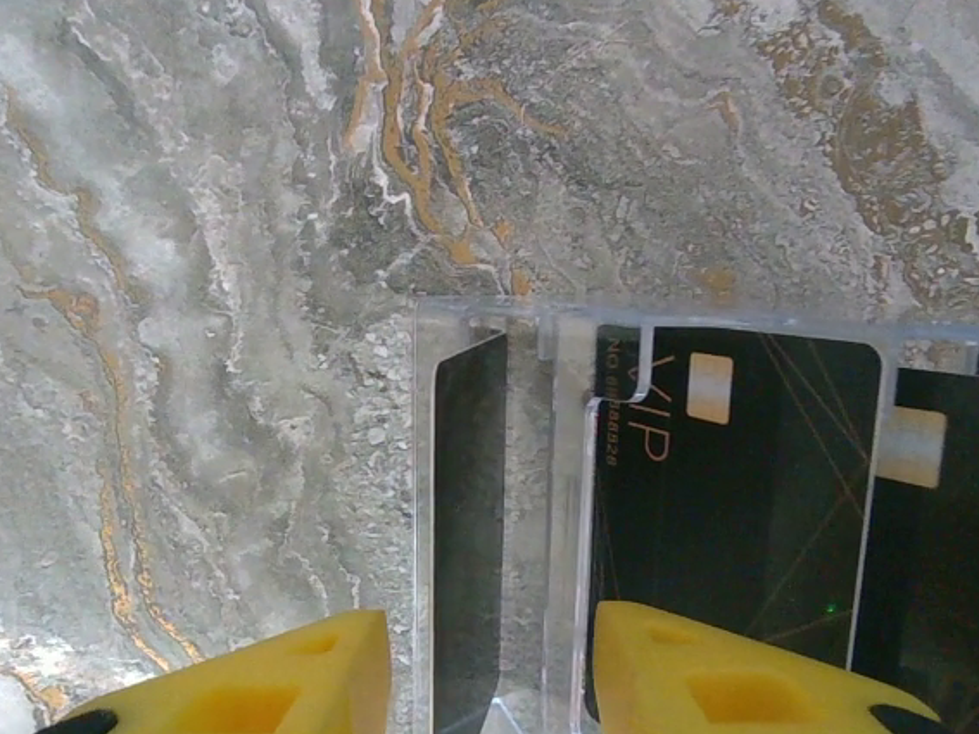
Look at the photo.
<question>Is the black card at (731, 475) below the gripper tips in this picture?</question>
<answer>No.</answer>
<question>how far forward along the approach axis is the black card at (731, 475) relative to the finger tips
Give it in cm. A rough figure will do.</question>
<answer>Approx. 2 centimeters.</answer>
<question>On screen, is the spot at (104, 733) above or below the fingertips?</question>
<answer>The spot at (104, 733) appears below the fingertips in the photo.</answer>
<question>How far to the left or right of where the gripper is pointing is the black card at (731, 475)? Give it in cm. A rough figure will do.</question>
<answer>My estimate is 4 centimeters right.</answer>
